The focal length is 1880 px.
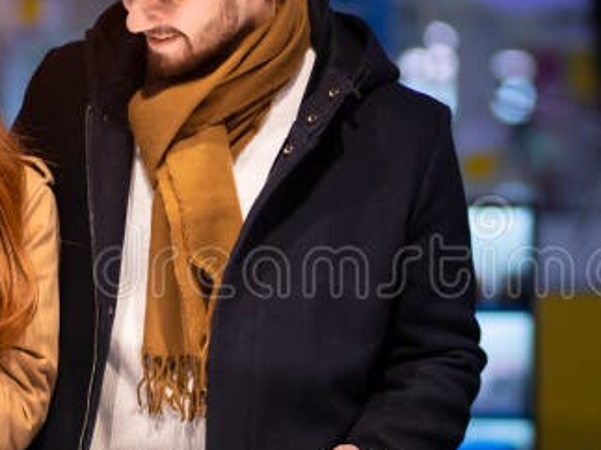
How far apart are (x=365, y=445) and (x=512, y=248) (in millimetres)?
4286

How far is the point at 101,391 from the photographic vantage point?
2526mm

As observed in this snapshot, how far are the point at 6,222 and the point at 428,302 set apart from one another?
59cm

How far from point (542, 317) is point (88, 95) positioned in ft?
13.4

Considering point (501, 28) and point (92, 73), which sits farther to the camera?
point (501, 28)

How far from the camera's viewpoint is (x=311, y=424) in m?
2.56

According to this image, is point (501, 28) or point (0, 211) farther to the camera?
point (501, 28)

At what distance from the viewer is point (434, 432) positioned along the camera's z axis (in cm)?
255

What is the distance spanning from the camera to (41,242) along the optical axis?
256 cm

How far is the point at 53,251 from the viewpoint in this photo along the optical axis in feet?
8.42

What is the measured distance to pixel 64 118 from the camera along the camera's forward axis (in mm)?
2724

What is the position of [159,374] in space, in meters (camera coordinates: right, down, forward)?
(-0.19, 0.20, 2.51)

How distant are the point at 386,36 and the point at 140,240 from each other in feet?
16.4

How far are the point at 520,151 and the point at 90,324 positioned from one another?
598 cm

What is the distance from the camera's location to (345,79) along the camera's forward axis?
264 cm

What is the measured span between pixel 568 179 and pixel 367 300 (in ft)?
20.4

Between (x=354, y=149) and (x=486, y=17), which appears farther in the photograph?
(x=486, y=17)

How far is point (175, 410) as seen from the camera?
8.24 feet

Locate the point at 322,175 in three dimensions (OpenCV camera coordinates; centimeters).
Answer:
(3, -7, 262)

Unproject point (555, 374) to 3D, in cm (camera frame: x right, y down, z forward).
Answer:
(90, 53, 659)

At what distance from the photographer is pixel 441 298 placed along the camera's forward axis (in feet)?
8.64
